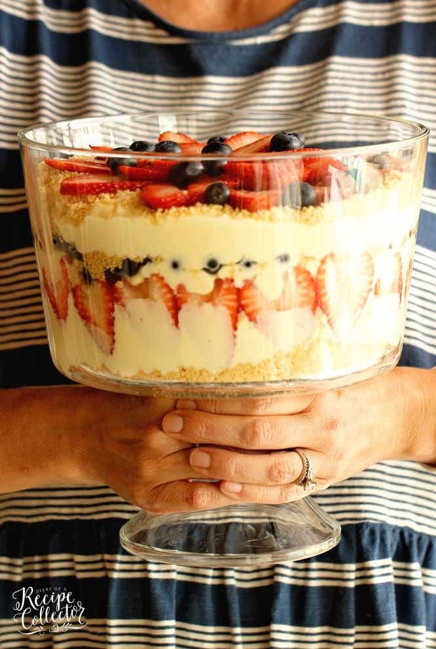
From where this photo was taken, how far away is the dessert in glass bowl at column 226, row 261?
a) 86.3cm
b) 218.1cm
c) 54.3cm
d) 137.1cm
c
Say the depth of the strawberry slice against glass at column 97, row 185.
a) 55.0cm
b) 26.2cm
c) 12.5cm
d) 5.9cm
a
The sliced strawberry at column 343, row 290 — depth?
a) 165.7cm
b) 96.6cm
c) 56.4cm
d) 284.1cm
c
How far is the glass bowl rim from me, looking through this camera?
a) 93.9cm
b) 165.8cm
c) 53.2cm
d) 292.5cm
c
